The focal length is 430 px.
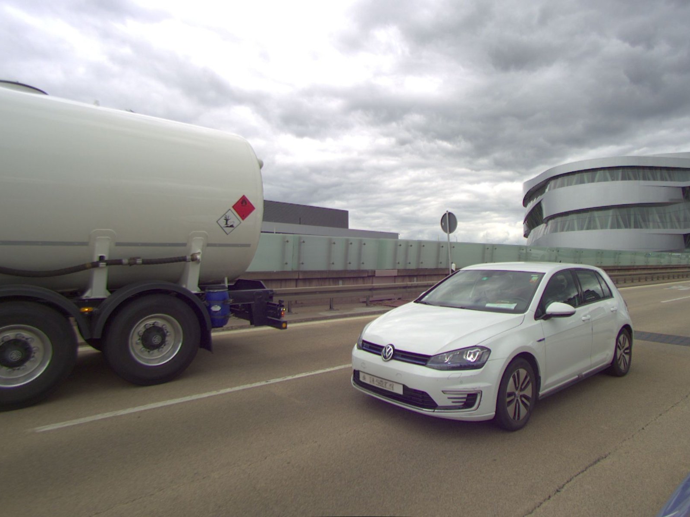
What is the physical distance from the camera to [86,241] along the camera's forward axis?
4921mm

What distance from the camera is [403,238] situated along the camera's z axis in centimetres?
1481

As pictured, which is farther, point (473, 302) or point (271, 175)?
point (271, 175)

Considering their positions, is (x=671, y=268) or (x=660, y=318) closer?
(x=660, y=318)

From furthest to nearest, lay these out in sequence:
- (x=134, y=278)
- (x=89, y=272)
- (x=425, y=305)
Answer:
1. (x=134, y=278)
2. (x=89, y=272)
3. (x=425, y=305)

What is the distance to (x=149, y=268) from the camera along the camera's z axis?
563 cm

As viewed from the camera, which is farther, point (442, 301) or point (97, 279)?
point (97, 279)

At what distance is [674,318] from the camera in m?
10.2

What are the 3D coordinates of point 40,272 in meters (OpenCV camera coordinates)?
(-3.37, 0.15, 4.91)

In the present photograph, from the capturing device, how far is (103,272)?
5.33 m

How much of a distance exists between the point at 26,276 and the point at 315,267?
27.3ft

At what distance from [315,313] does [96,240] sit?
625 cm

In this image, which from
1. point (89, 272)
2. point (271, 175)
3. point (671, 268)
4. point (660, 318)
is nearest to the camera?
point (89, 272)

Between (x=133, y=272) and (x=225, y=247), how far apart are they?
1.18m

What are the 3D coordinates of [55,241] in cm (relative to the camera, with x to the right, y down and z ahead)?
(-311, -18, 475)

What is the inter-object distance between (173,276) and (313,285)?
17.4 ft

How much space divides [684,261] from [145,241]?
4535 cm

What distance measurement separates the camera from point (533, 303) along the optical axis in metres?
4.29

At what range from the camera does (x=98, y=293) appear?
6.10m

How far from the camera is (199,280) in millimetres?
6300

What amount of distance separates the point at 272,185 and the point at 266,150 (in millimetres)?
606

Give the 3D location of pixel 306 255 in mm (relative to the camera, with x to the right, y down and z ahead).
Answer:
(-1099, -85, 12488)

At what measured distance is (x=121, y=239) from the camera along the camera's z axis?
16.8 feet
